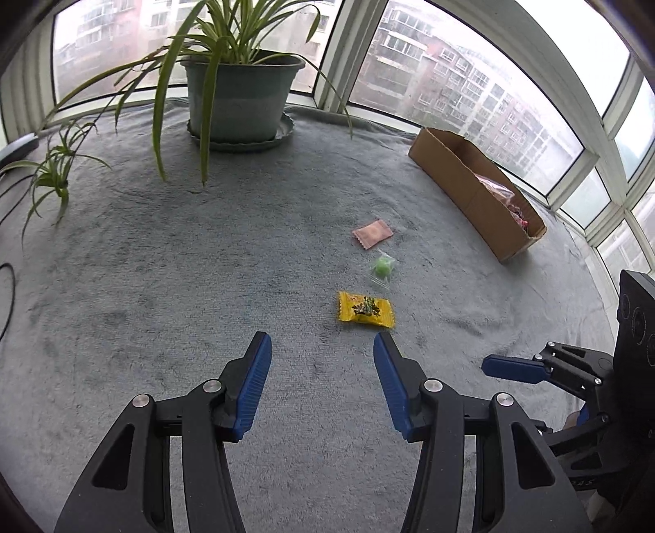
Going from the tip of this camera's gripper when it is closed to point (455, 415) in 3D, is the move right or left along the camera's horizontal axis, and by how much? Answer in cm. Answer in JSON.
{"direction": "right", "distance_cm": 4.0}

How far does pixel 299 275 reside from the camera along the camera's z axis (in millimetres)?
202

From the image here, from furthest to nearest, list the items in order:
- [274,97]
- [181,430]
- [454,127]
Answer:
[454,127], [274,97], [181,430]

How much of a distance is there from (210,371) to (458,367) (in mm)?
203

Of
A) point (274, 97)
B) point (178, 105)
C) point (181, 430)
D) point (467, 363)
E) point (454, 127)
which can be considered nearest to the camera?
point (181, 430)

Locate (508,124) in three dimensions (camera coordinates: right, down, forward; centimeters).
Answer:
(48.4, -38.6, 43.5)

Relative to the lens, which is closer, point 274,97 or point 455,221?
point 274,97

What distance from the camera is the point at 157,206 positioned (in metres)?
0.199

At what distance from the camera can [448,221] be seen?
31.3 centimetres

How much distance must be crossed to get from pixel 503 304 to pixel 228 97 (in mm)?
401

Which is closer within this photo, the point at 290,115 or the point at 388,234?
the point at 388,234

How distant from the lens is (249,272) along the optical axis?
191 millimetres

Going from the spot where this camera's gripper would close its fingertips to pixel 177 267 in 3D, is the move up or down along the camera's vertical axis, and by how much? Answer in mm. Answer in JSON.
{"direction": "up", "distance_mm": 39}

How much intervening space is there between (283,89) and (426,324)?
0.954ft

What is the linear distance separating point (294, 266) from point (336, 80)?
34.7 cm

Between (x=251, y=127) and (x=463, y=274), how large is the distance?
0.990 ft

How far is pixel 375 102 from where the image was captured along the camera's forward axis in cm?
41.9

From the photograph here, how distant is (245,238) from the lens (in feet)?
0.681

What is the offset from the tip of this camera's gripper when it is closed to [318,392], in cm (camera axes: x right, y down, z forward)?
(-0.3, 4.5, 2.5)

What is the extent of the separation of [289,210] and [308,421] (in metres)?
0.186

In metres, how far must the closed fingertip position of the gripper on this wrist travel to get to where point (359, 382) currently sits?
0.062

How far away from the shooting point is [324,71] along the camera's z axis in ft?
1.108

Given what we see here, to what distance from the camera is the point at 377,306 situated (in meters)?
0.200

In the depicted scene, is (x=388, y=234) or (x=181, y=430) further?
(x=388, y=234)

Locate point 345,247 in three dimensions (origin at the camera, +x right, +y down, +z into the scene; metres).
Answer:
(0.021, -0.023, 0.231)

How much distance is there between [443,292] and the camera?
9.32 inches

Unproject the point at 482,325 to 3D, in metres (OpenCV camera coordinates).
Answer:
(0.171, 0.056, 0.226)
